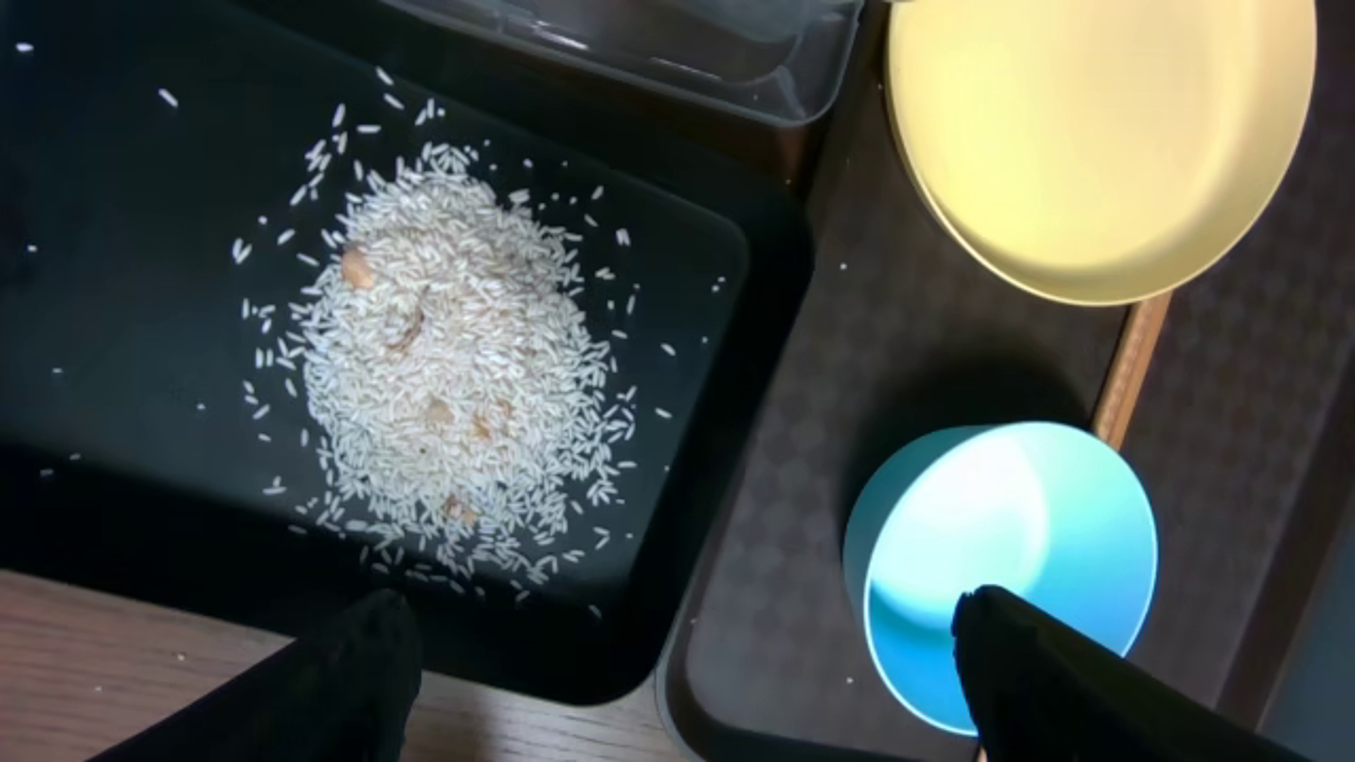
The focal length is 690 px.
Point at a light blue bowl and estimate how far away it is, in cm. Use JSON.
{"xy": [1004, 506], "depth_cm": 29.6}
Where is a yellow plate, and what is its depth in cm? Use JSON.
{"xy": [1097, 115], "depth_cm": 27.9}
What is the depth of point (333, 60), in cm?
22.5
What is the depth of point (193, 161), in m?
0.222
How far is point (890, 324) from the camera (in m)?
0.276
